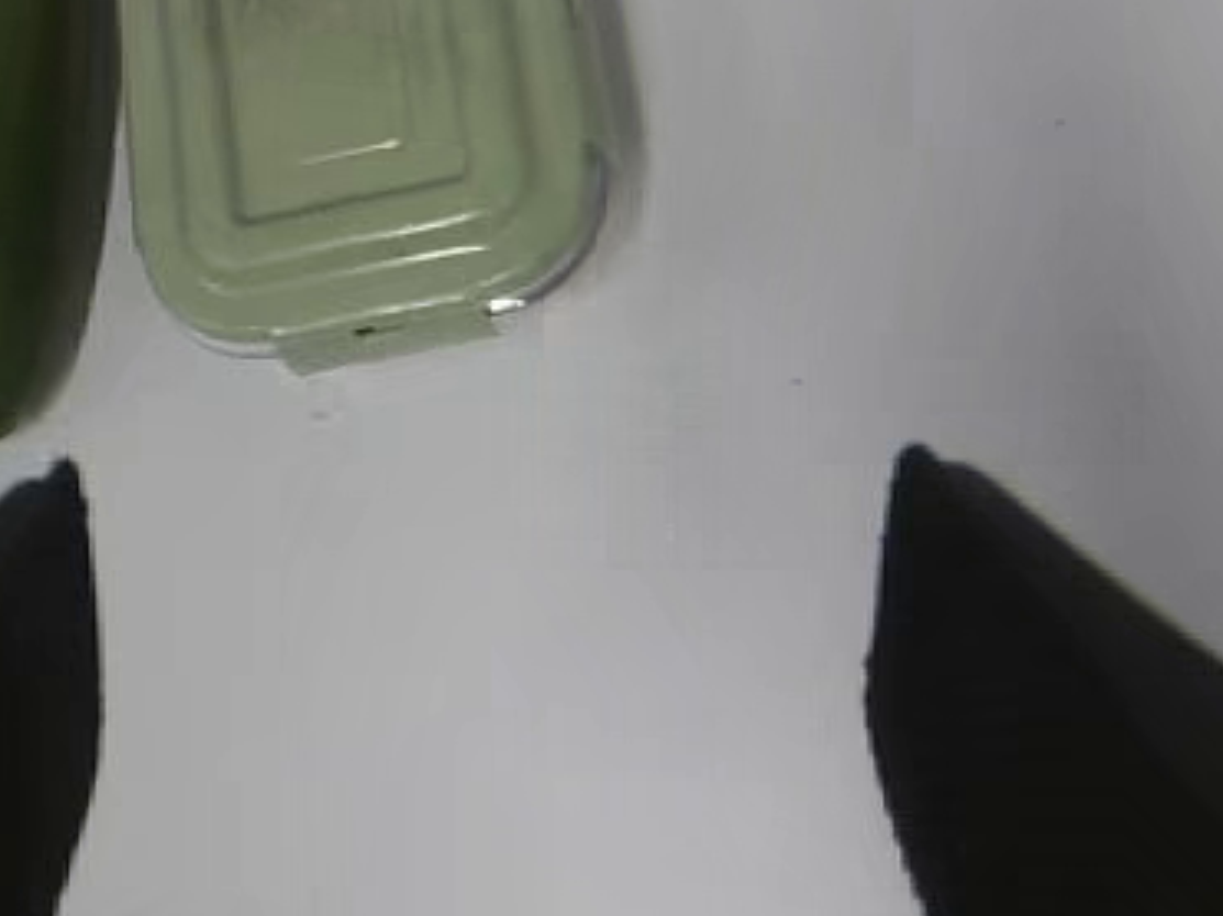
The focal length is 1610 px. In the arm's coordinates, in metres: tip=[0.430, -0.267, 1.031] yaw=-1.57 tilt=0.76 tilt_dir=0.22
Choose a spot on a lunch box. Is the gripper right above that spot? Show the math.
Lunch box: at (360, 44)
Spot straight below the gripper: (694, 699)
Gap right in the picture ≈ -0.062 m
Gap up in the picture ≈ 0.136 m
Picture right, in the arm's axes = (cos(yaw), sin(yaw)) = (cos(-1.57), sin(-1.57)) = (0.001, -1.000)
Picture up, in the arm's axes = (-sin(yaw), cos(yaw)) = (1.000, 0.001)
Move = gap right * picture right + gap up * picture up = -0.062 * (0.001, -1.000) + 0.136 * (1.000, 0.001) = (0.136, 0.062) m
New position = tip + move = (0.430, -0.267) + (0.136, 0.062) = (0.566, -0.205) m
Distance to move = sqrt(0.136^2 + 0.062^2) = 0.149 m
Lined up (within 0.02 m)? 0.149 >= 0.02, so no
